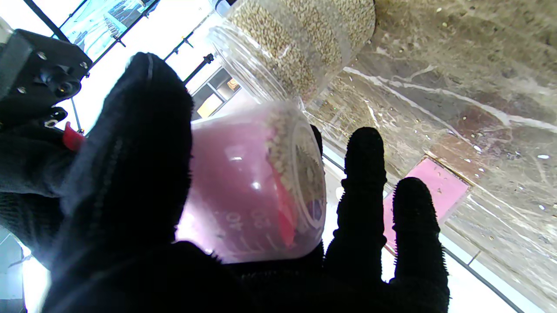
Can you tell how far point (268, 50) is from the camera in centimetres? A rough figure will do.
around 13 cm
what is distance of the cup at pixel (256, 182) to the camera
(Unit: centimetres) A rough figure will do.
around 8 cm
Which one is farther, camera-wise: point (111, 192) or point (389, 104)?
point (389, 104)
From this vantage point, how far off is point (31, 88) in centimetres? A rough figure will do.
around 15 cm
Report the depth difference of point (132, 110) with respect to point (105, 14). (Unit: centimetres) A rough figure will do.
around -171 cm
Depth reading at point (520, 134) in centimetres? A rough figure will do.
around 14 cm
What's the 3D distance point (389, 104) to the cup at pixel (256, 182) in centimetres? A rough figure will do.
around 20 cm
